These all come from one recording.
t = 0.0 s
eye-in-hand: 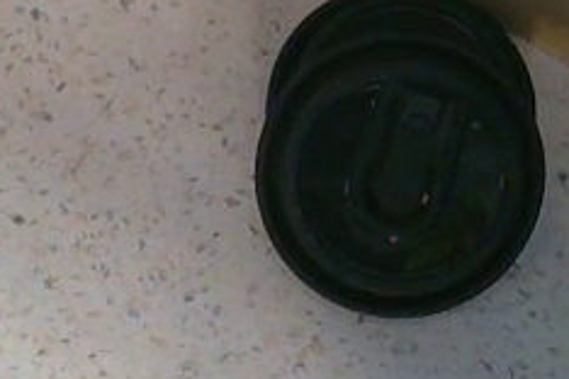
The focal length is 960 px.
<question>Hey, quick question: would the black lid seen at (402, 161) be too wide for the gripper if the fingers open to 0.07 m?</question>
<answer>Yes</answer>
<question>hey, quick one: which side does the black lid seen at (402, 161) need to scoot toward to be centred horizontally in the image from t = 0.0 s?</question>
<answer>left</answer>
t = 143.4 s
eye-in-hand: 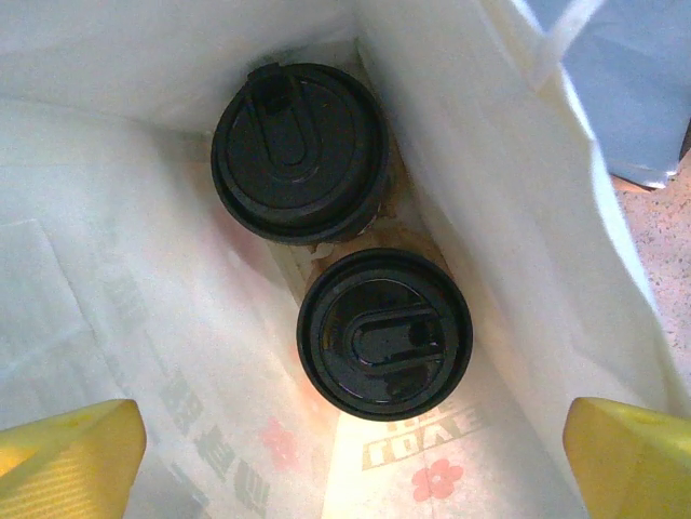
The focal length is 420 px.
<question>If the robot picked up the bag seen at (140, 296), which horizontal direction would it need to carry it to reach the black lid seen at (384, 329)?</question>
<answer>right</answer>
